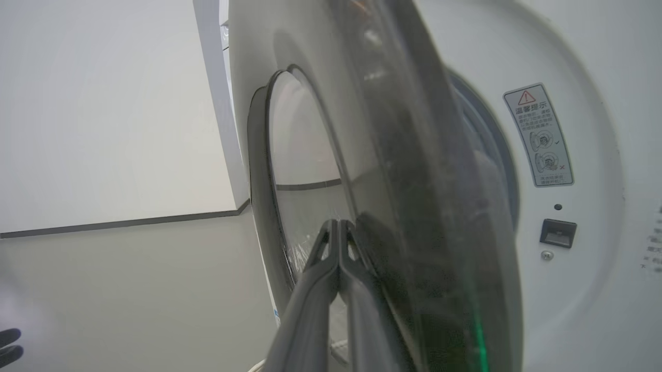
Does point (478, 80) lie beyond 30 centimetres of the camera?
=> no
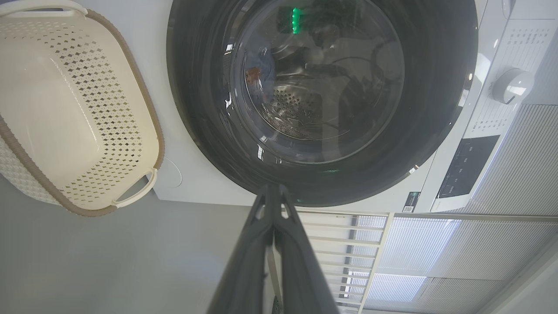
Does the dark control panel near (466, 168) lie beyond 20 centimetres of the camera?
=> yes
